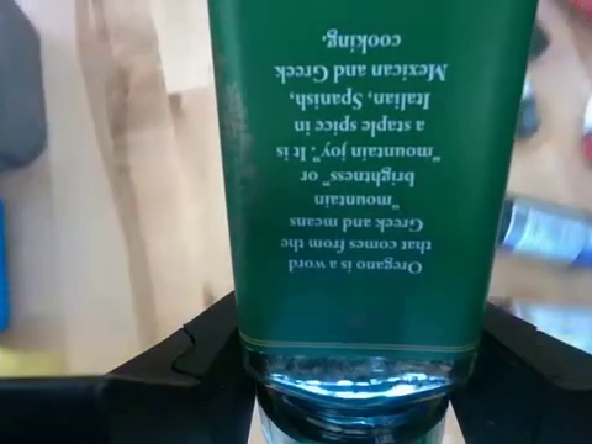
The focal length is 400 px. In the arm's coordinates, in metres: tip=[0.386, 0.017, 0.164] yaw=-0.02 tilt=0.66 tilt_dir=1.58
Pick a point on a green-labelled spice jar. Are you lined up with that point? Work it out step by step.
Green-labelled spice jar: at (363, 173)
Spot straight below the gripper: (347, 295)
Error right in the picture: about -0.001 m
Error up in the picture: about 0.009 m
Picture right, in the arm's axes = (cos(yaw), sin(yaw)) = (cos(-0.02), sin(-0.02)) = (1.000, -0.020)
Picture up, in the arm's axes = (-sin(yaw), cos(yaw)) = (0.020, 1.000)
Move = error right * picture right + error up * picture up = -0.001 * (1.000, -0.020) + 0.009 * (0.020, 1.000) = (-0.001, 0.009) m
Target = tip + move = (0.386, 0.017) + (-0.001, 0.009) = (0.385, 0.026) m
Distance to move = sqrt((-0.001)^2 + 0.009^2) = 0.009 m
Lined up (within 0.02 m)? 0.009 < 0.02, so yes
